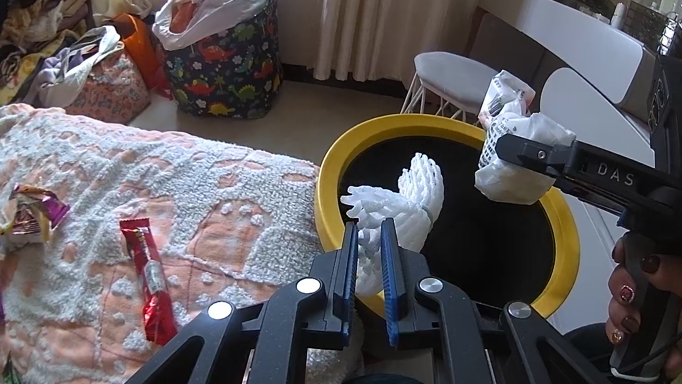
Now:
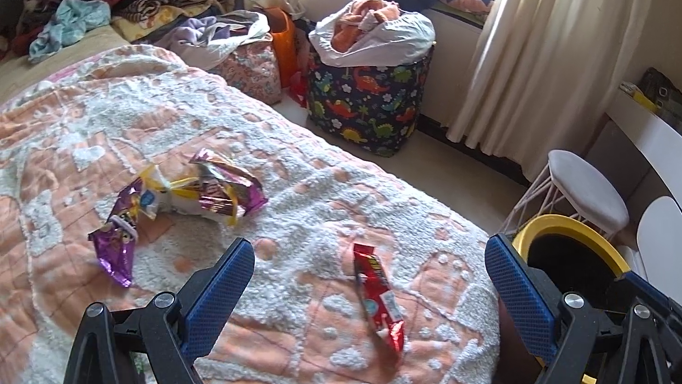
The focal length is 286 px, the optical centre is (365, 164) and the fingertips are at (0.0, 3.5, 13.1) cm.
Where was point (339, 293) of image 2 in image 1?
[123, 276]
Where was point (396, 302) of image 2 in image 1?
[156, 272]
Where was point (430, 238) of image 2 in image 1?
[212, 189]
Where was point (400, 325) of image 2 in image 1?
[156, 298]
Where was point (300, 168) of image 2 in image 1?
[96, 164]
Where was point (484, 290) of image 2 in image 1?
[289, 231]
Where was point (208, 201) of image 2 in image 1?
[18, 227]
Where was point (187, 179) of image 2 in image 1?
[12, 215]
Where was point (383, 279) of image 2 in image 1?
[145, 250]
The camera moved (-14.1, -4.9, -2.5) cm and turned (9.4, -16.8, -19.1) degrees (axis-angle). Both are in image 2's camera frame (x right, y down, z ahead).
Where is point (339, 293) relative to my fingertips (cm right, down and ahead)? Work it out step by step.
In image 1: (123, 276)
Lens distortion: too large to triangulate
Depth by eye ≈ 21.2 cm
Right of the camera ≈ -2.1 cm
Down from the camera ≈ 10.4 cm
From the fingertips = (right, down, depth) - fingertips = (-2.1, 10.4, 21.2) - (0.0, 3.5, 13.1) = (-2.1, 6.9, 8.1) cm
Would closing now pinch that exact spot? no
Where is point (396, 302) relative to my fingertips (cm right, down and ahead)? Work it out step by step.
In image 1: (156, 272)
Lens distortion: too large to triangulate
Depth by eye ≈ 19.8 cm
Right of the camera ≈ 2.3 cm
Down from the camera ≈ 10.5 cm
From the fingertips = (right, down, depth) - fingertips = (2.3, 10.5, 19.8) - (0.0, 3.5, 13.1) = (2.3, 7.0, 6.7) cm
Would closing now pinch that exact spot? no
